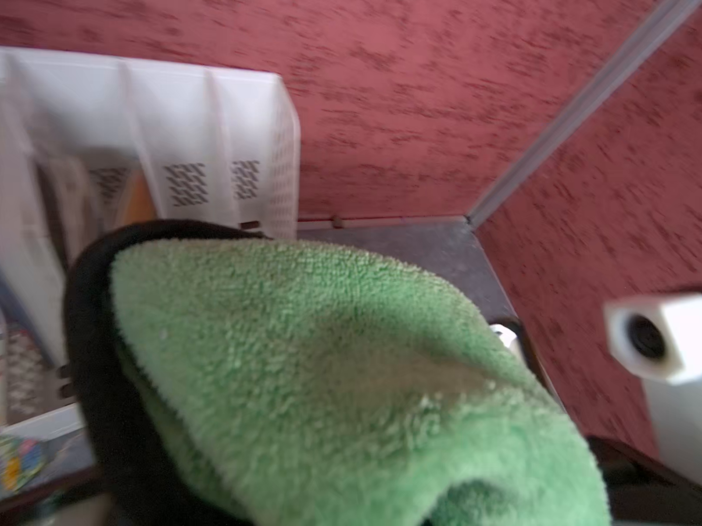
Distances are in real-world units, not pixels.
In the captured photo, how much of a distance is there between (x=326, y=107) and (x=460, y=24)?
20.9 cm

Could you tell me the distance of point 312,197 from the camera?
0.601 m

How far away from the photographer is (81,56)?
30.0cm

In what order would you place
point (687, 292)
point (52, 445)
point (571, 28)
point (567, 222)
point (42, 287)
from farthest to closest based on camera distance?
1. point (567, 222)
2. point (571, 28)
3. point (52, 445)
4. point (42, 287)
5. point (687, 292)

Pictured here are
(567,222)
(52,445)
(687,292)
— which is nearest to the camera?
(687,292)

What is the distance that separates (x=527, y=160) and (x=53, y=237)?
0.805 m

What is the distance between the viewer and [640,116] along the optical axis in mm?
494

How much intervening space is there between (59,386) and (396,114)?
1.916ft

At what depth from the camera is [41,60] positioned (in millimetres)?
289

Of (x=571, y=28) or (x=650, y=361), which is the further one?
(x=571, y=28)

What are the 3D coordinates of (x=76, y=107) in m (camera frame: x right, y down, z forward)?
(-0.289, -0.155, 0.327)

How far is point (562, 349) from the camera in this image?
65.8 centimetres

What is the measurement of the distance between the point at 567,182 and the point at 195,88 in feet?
2.312

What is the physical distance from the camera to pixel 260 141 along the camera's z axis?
0.448 metres

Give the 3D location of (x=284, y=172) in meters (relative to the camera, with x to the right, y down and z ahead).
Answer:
(-0.091, -0.119, 0.418)

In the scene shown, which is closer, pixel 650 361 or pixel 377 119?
pixel 650 361

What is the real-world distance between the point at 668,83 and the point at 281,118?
2.069ft

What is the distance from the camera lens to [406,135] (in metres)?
0.529

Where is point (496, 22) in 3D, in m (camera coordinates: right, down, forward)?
(0.204, -0.314, 0.397)

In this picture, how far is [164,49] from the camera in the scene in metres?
0.331

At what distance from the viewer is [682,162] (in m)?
0.452

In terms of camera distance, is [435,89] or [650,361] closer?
[650,361]

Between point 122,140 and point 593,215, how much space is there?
2.632 feet
